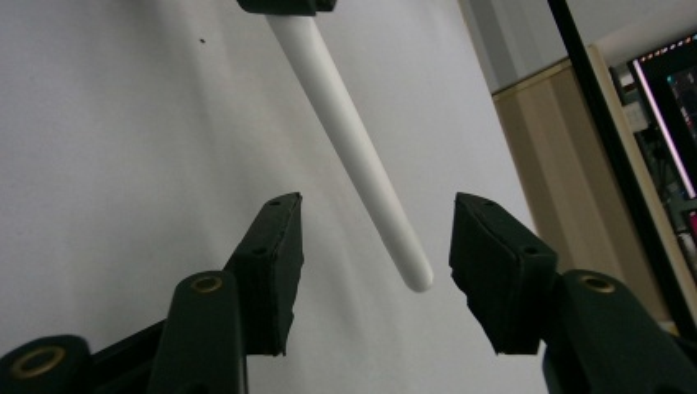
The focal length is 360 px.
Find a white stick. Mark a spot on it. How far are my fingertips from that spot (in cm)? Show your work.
Where the fingertips would meet: pixel (376, 217), depth ≈ 11.2 cm
White stick: pixel (296, 32), depth ≈ 10.6 cm
Forward = object depth - fingertip depth = 10.6 - 11.2 = -0.6 cm
Right of the fingertips ≈ -2.4 cm
Down from the fingertips ≈ -5.6 cm
Straight-line distance = sqrt(forward^2 + right^2 + down^2) = sqrt((-0.6)^2 + (-2.4)^2 + (-5.6)^2) = 6.1 cm
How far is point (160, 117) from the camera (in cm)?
12.2
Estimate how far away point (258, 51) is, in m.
0.168
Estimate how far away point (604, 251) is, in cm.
123.2
